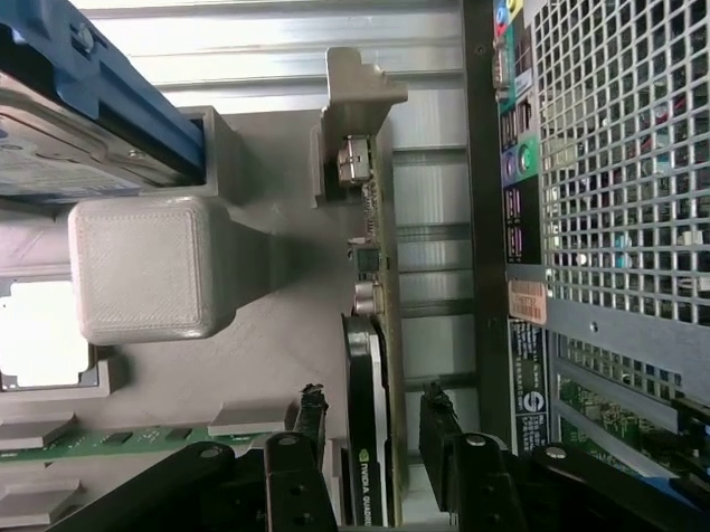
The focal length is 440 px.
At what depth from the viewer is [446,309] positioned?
0.23 metres

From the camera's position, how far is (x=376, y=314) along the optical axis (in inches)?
6.03

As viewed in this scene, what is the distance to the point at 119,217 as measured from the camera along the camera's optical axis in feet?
0.27

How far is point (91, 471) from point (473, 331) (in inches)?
8.23

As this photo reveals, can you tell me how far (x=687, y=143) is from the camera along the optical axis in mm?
102

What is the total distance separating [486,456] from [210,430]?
147 millimetres

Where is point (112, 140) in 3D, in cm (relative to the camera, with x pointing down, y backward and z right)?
(-3.5, -12.3, -6.8)

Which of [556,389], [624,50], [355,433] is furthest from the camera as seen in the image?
[556,389]

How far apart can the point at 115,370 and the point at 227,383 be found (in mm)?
54

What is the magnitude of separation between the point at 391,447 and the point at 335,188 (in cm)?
11.1

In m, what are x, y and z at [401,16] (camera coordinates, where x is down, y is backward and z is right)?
(-0.130, -0.229, 0.024)

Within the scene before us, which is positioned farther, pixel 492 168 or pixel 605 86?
pixel 492 168

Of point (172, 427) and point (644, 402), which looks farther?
point (172, 427)

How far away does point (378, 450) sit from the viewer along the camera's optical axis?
151mm

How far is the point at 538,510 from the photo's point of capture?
0.09m

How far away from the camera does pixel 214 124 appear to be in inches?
7.18

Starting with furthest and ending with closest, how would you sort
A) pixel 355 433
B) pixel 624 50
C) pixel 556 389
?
pixel 556 389 → pixel 355 433 → pixel 624 50

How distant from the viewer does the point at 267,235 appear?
22.0 cm

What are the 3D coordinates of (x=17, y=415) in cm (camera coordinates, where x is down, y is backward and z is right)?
(7.5, -21.6, -16.8)

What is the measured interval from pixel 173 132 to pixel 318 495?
127 millimetres

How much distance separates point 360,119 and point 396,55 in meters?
0.13

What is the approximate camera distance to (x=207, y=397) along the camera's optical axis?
8.78 inches
